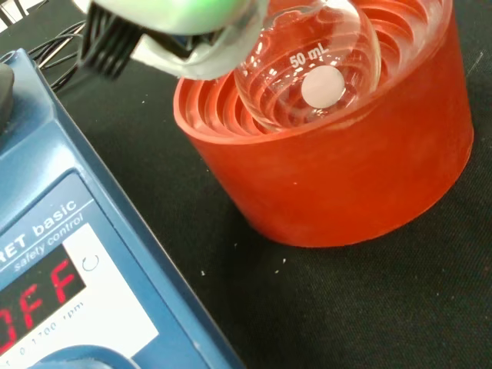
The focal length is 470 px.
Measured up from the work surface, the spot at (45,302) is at 5 centimeters.
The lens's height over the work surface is 12 centimeters.
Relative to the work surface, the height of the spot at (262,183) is 3 centimeters.
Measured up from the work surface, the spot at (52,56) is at 0 centimeters.
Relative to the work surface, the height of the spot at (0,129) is 6 centimeters.
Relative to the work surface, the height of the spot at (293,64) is 5 centimeters.
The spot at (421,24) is 4 centimeters above the work surface.
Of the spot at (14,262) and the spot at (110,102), the spot at (110,102) is lower.
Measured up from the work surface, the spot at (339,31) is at 5 centimeters.
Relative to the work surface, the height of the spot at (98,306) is 5 centimeters.
